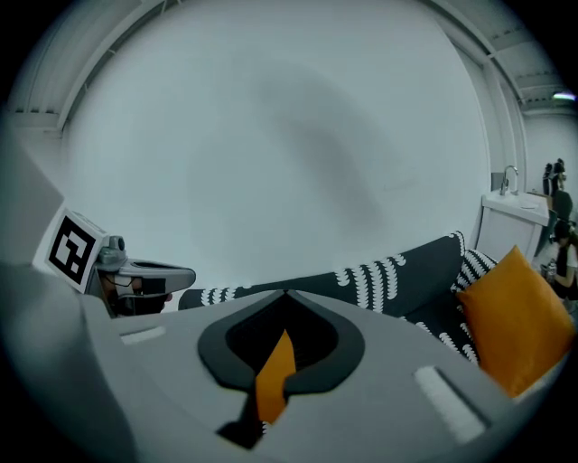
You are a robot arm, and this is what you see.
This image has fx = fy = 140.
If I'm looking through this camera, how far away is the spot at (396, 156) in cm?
41.2 cm.
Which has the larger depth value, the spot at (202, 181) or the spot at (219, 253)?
The spot at (219, 253).
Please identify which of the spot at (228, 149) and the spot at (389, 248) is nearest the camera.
The spot at (228, 149).
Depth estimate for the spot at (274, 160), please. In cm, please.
42.8 cm.
